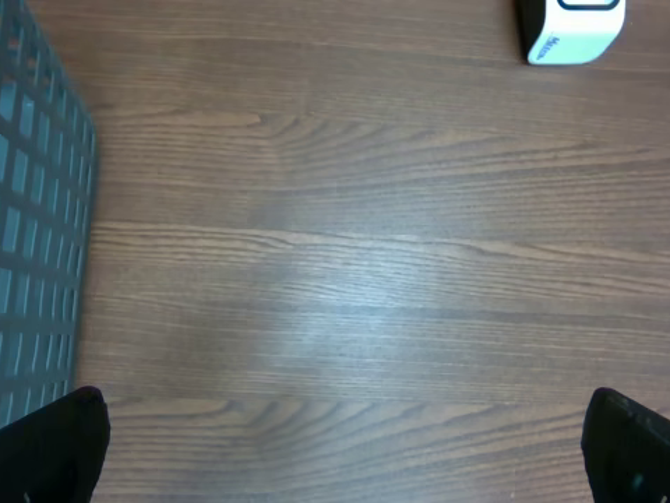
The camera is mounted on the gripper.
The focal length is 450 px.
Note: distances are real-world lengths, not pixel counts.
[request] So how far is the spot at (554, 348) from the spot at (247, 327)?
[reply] 0.306m
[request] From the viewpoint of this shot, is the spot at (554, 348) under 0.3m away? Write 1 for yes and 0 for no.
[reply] 0
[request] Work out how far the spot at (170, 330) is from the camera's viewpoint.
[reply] 0.420m
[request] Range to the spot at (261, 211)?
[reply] 0.451m
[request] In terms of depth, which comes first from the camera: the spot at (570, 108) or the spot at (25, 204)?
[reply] the spot at (25, 204)
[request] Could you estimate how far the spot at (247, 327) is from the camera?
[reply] 0.427m
